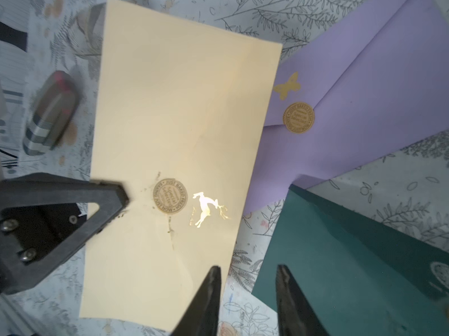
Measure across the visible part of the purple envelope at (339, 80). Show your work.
True size: about 10.8 cm
Endpoints: (320, 35), (373, 159)
Size in pixels = sqrt((373 - 320)^2 + (159 - 35)^2) = 135 px
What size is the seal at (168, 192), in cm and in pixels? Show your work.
True size: about 2.4 cm
Endpoints: (161, 180), (179, 210)
Size in pixels = sqrt((179 - 161)^2 + (210 - 180)^2) = 35 px
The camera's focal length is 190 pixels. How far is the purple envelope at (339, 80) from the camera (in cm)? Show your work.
Depth = focal length * true size / size in pixels = 190 * 10.8 / 135 = 15.2 cm
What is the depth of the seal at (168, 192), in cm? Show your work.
Depth = focal length * true size / size in pixels = 190 * 2.4 / 35 = 13.0 cm
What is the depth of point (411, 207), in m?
0.137
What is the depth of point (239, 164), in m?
0.133
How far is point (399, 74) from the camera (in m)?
0.141
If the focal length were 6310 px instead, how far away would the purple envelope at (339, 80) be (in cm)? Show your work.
Depth = focal length * true size / size in pixels = 6310 * 10.8 / 135 = 504.8 cm
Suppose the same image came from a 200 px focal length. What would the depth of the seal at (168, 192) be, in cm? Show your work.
Depth = focal length * true size / size in pixels = 200 * 2.4 / 35 = 13.7 cm
